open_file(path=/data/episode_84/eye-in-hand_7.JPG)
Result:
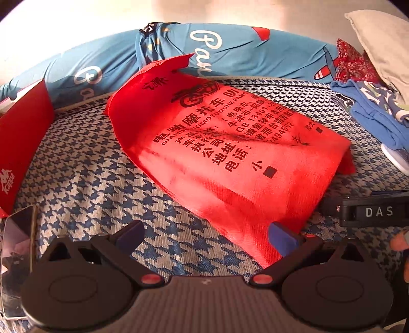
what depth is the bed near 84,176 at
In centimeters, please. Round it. About 24 centimeters
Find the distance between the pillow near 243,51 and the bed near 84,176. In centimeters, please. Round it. About 49 centimeters
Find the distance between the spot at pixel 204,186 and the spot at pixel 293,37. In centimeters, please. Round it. About 58 centimeters
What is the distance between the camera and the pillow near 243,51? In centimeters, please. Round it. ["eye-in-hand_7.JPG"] About 43 centimeters
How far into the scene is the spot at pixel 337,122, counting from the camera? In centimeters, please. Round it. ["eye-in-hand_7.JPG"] About 35 centimeters
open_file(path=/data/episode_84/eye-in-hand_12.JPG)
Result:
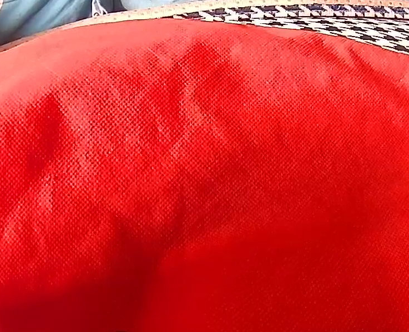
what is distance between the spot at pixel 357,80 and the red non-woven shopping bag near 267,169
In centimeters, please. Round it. About 8 centimeters
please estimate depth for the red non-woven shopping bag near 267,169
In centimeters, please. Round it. About 20 centimeters
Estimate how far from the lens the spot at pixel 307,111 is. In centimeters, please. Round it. About 21 centimeters
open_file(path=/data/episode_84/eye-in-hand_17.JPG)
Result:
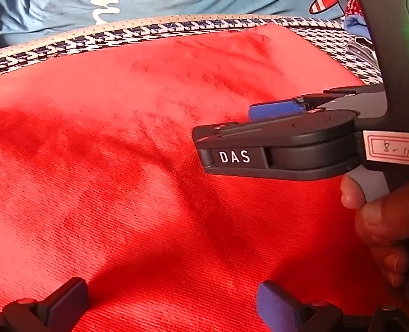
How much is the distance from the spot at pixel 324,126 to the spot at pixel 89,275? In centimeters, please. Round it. About 14 centimeters
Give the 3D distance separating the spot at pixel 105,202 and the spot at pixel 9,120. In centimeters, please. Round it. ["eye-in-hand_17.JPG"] About 12 centimeters
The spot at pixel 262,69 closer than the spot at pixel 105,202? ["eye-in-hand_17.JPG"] Nope
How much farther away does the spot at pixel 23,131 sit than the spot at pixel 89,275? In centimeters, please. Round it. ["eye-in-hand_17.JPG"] About 7 centimeters
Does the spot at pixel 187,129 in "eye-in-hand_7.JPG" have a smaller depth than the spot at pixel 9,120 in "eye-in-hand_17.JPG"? Nope
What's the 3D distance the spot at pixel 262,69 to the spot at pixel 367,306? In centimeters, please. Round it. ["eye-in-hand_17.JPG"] About 26 centimeters
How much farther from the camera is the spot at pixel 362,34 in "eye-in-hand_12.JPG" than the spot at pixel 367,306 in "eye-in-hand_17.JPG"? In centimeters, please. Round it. 20 centimeters
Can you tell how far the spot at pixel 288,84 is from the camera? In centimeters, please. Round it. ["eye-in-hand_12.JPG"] About 22 centimeters
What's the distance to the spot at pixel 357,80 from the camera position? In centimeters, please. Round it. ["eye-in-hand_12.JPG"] About 22 centimeters
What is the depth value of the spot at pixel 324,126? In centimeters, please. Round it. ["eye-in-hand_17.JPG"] About 12 centimeters
